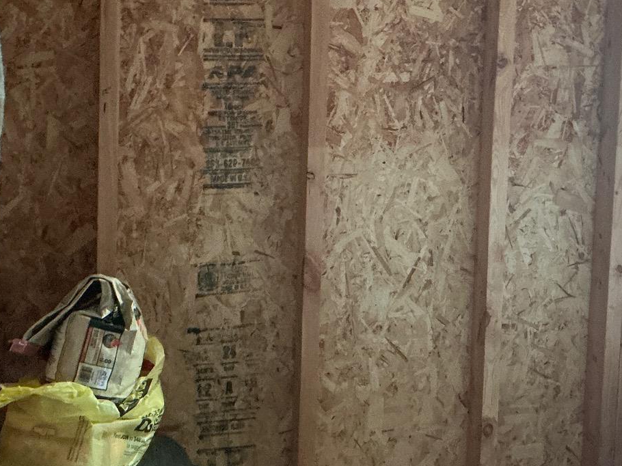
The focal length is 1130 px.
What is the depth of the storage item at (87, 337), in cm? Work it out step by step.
Opposite edges: (46, 380), (136, 298)
True size: about 21.1 cm
Size in the image = sqrt((136 - 46)^2 + (380 - 298)^2) = 122 px
Distance from the camera = focal length * true size / size in the image = 1130 * 21.1 / 122 = 195.4 cm
